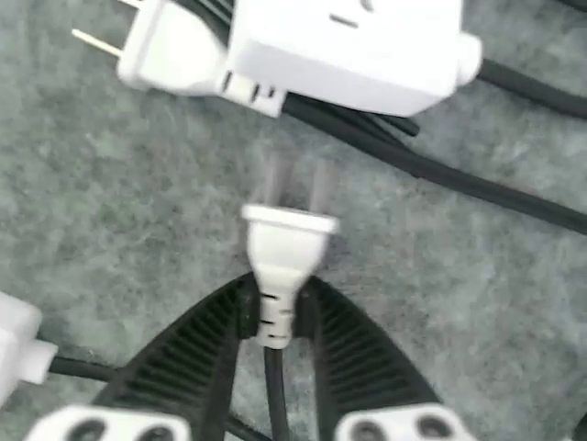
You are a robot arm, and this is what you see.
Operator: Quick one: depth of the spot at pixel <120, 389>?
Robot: about 3.1 inches
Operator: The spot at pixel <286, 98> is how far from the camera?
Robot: about 4.0 inches
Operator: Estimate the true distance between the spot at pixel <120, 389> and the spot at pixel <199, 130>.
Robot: about 2.6 inches
